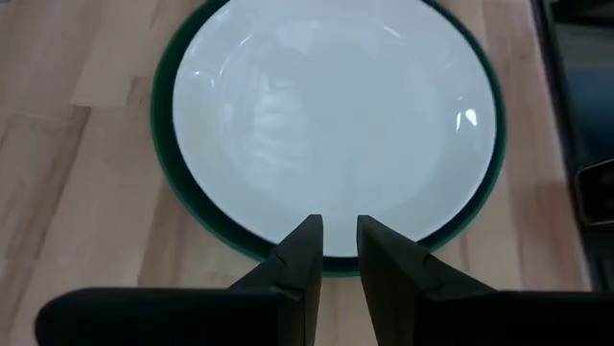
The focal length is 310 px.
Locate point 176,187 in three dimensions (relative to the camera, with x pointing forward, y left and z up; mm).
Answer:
(195, 84, -8)

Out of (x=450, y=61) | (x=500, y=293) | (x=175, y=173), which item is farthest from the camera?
(x=450, y=61)

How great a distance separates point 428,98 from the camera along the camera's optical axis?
23.4 centimetres

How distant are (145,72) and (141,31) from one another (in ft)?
0.148

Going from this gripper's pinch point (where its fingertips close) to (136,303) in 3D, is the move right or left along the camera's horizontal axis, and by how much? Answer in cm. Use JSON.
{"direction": "left", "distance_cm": 3.0}

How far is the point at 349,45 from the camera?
24.9 cm

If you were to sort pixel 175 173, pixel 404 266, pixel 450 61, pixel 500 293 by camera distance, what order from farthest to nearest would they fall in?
pixel 450 61
pixel 175 173
pixel 404 266
pixel 500 293

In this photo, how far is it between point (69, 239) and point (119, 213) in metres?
0.036

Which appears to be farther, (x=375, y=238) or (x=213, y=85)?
(x=213, y=85)

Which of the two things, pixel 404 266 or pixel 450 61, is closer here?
pixel 404 266

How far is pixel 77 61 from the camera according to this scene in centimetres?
26.1

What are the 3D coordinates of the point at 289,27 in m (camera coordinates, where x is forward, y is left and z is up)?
(0.252, 0.017, 0.121)

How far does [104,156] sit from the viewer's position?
236 mm

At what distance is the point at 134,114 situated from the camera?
0.248 metres

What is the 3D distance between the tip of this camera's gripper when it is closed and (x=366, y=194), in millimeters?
109

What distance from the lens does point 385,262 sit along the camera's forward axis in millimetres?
74

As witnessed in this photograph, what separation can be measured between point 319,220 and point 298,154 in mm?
124

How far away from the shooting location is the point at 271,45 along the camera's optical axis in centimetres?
24.5

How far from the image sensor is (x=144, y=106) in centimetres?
25.1

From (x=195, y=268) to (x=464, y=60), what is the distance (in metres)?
0.249

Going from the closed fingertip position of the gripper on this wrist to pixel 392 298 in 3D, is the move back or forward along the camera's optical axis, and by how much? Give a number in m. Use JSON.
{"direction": "back", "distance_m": 0.040}

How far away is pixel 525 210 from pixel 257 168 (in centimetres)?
20.4

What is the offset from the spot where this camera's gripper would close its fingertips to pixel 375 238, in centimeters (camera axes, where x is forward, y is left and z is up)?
(-2.7, -0.7, 0.2)

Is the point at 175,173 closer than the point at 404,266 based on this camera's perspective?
No

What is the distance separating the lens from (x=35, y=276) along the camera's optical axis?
206mm

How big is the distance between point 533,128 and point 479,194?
10.3cm

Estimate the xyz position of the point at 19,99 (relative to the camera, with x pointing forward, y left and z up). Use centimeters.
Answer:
(24.7, 23.3, 6.1)
